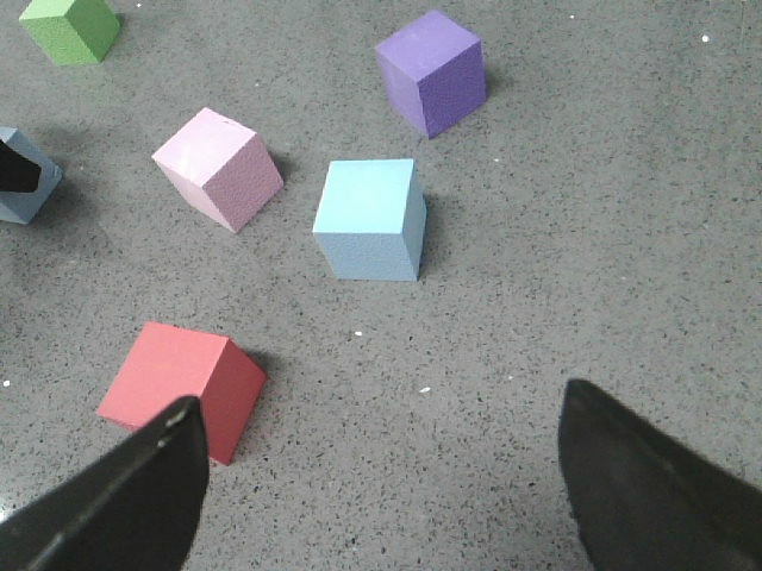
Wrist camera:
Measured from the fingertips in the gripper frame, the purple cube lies 3.4 centimeters right, 6.3 centimeters up and 36.7 centimeters forward.
